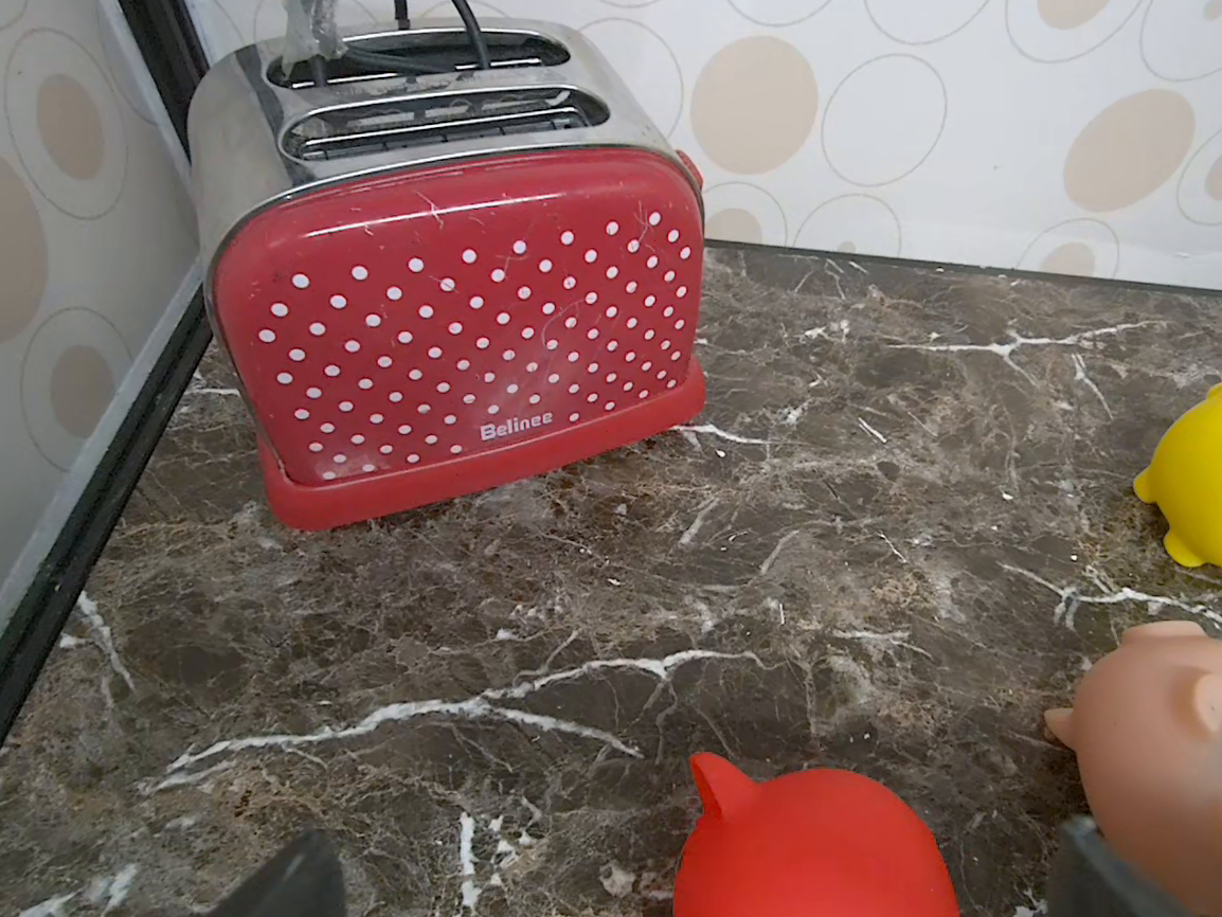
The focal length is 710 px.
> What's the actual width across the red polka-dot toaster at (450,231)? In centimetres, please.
approximately 23.4 centimetres
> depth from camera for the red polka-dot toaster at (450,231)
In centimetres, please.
approximately 31.9 centimetres
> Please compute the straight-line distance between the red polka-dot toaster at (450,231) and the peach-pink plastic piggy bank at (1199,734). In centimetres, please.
approximately 38.9 centimetres
